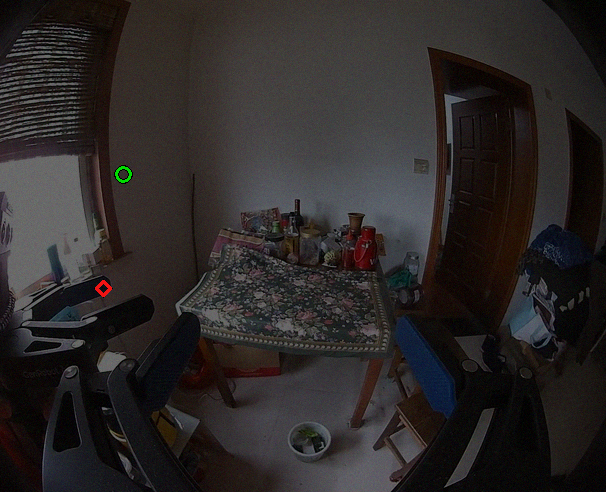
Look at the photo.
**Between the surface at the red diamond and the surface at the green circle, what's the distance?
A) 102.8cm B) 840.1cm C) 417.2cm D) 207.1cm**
A

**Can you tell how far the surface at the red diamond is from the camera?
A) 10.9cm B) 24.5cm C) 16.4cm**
C

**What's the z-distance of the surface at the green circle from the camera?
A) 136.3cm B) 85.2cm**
B

